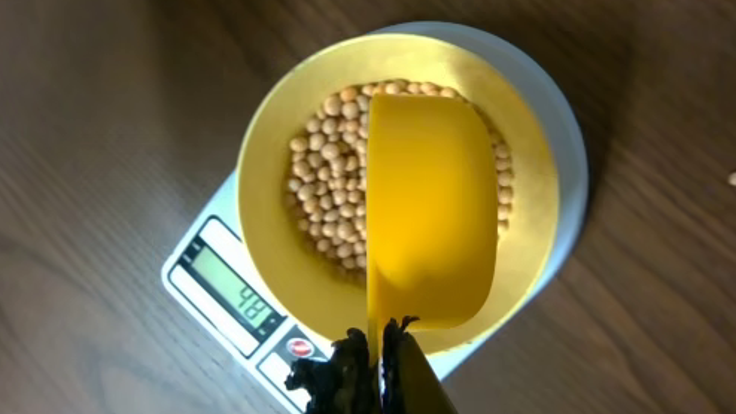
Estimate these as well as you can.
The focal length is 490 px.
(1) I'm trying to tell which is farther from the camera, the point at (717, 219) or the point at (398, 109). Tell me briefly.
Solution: Looks like the point at (717, 219).
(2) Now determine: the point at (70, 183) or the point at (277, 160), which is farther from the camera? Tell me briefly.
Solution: The point at (70, 183) is further away.
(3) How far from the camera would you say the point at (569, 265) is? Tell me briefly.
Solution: It's 24.6 centimeters away.
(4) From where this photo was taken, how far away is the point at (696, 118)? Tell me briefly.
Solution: It's about 22.5 centimeters away.
